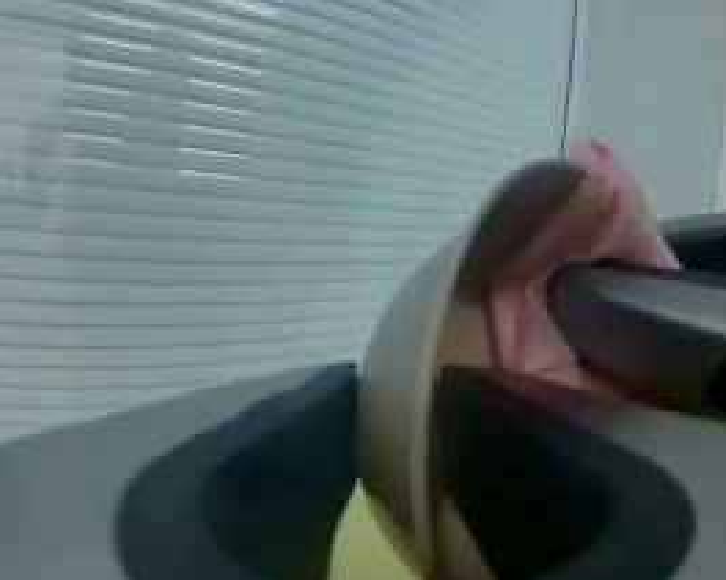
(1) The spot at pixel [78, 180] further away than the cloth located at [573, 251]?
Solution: yes
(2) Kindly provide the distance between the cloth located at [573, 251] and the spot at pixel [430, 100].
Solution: roughly 421 mm
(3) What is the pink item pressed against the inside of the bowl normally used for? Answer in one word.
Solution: Wiping
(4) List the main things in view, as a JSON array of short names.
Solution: ["bowl", "pink cloth", "window blinds", "gripper fingers", "dark gripper arm on the right", "yellow object at the bottom"]
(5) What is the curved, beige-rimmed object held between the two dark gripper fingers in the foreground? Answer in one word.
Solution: Bowl
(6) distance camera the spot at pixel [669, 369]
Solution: roughly 85 mm
